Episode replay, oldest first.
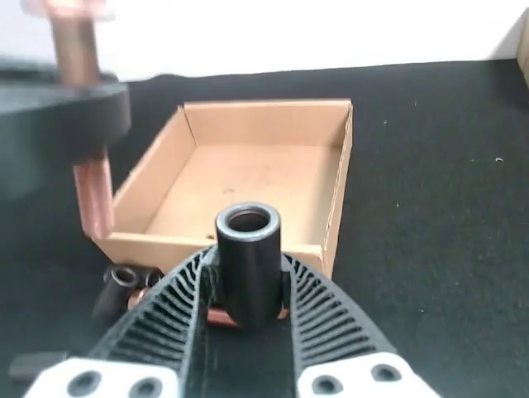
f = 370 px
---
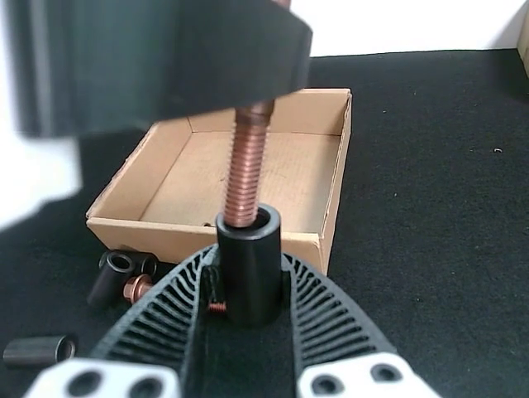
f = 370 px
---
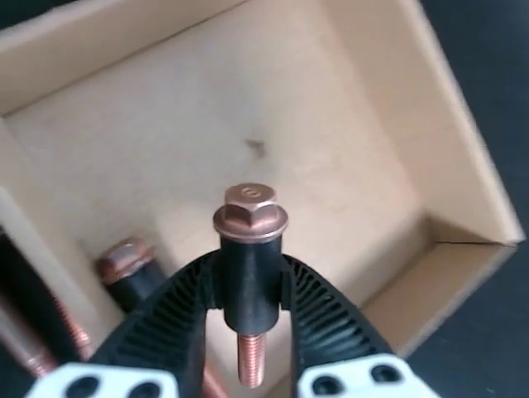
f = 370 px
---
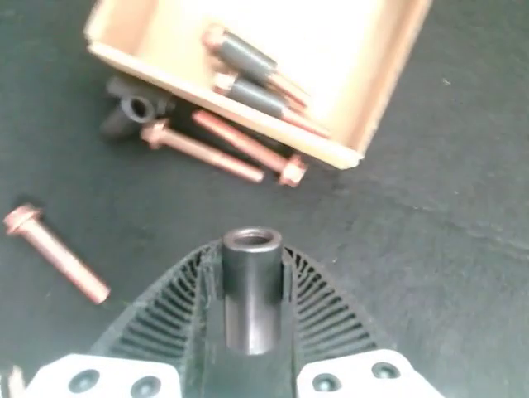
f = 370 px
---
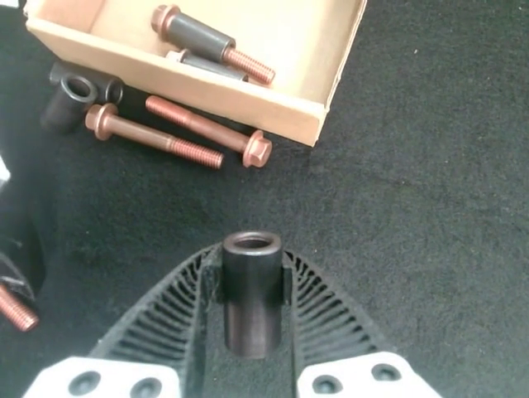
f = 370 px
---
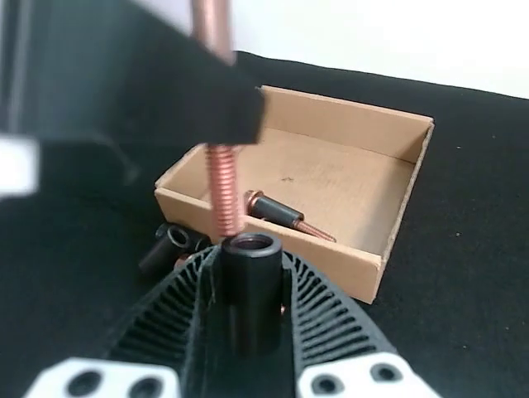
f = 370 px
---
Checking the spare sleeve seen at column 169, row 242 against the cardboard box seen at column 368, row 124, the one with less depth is the spare sleeve.
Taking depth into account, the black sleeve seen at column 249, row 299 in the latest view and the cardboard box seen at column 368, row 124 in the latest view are twenty-three centimetres apart.
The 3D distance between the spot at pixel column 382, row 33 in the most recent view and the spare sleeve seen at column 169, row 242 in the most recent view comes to thirty-four centimetres.
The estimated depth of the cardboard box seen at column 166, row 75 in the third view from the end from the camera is nineteen centimetres.
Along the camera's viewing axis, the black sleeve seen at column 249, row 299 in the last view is twelve centimetres out.
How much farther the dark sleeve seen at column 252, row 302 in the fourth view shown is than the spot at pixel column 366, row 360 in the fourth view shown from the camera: four centimetres.
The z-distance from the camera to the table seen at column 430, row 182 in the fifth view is twenty-one centimetres.
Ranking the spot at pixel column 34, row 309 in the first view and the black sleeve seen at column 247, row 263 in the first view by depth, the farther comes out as the spot at pixel column 34, row 309 in the first view.
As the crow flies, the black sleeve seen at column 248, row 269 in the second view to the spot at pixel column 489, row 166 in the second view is twenty-three centimetres.
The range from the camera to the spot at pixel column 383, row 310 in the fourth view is twenty-four centimetres.
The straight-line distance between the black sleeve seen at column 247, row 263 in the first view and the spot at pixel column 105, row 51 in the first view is forty-nine centimetres.
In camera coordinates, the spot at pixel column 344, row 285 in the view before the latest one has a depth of nineteen centimetres.
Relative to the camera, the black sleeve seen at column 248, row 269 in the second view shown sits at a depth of eleven centimetres.
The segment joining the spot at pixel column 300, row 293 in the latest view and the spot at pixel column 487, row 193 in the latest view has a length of twenty-four centimetres.
